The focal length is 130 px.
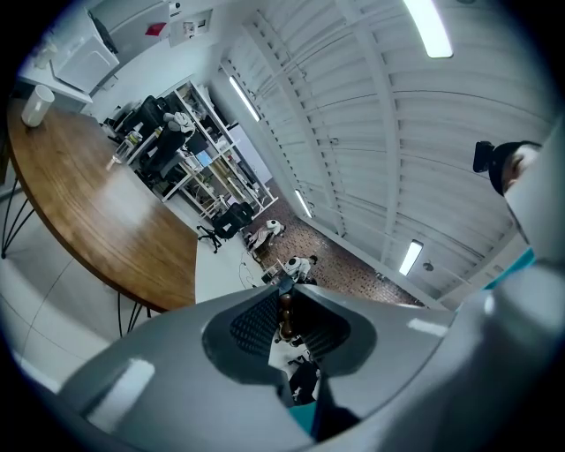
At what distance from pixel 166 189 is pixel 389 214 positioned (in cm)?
331.5

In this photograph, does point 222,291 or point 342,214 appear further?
point 342,214

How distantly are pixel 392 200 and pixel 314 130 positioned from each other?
63.41 inches

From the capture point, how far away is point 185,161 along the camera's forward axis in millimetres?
1523

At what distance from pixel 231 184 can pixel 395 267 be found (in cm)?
366.7

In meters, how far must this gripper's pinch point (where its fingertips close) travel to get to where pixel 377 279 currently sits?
3.13

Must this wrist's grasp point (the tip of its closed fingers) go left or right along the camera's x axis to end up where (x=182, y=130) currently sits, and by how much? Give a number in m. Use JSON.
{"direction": "left", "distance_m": 0.984}

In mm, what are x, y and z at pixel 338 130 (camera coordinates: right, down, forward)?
(798, -1355, 1602)

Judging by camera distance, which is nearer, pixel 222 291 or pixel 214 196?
pixel 222 291

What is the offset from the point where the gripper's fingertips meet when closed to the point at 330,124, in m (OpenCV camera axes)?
(0.686, -1.520, 1.506)

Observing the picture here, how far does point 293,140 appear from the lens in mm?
2387

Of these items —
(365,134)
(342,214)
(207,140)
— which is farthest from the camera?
(342,214)

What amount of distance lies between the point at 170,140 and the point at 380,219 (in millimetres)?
3203

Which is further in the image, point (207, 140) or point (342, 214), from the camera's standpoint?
point (342, 214)

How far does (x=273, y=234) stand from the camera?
3.35 m

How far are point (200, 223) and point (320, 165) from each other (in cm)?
233.9

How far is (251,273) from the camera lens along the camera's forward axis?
254.0 cm

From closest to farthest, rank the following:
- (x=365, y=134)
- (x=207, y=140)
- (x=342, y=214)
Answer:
(x=365, y=134)
(x=207, y=140)
(x=342, y=214)

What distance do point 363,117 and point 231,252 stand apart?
2.97m

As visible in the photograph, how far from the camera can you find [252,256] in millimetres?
3211

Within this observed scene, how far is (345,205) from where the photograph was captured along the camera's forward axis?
2.58 metres

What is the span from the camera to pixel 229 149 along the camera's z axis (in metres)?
2.15

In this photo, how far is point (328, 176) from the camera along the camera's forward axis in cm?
240.2

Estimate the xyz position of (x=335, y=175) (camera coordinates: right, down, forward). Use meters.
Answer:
(0.963, -0.895, 2.254)

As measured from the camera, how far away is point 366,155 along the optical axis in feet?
5.14

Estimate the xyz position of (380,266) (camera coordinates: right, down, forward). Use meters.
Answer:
(2.063, 0.894, 2.403)

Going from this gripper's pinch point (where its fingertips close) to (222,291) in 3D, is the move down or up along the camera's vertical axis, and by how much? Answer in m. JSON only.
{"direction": "down", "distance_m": 0.807}
